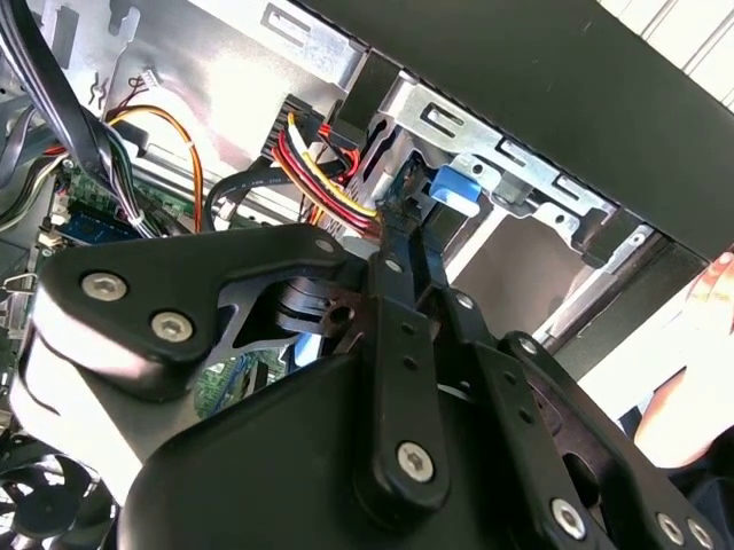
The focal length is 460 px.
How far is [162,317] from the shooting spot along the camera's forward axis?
0.236 feet

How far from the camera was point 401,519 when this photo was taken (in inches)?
2.38

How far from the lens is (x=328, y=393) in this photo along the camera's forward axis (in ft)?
0.256

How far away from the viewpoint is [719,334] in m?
0.360

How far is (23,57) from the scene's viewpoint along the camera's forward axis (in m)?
0.146

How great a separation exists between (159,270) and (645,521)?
0.093 meters

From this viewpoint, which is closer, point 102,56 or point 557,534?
point 557,534

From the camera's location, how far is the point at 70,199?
29.2 cm

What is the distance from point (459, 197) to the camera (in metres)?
0.143

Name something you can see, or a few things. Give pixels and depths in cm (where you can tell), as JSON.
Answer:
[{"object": "motherboard", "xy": [85, 212], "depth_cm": 29.1}, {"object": "wires", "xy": [320, 177]}]

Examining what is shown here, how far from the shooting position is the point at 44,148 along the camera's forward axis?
0.243m

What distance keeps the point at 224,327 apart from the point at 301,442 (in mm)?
38

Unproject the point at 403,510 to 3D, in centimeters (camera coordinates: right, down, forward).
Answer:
(0.5, 3.1, 6.0)

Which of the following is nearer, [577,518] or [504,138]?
[577,518]

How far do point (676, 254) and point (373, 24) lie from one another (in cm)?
11.9

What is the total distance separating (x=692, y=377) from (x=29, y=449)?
56.6 centimetres

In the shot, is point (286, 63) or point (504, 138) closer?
point (504, 138)

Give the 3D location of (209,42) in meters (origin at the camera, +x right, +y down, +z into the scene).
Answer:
(-0.090, -0.133, 0.261)
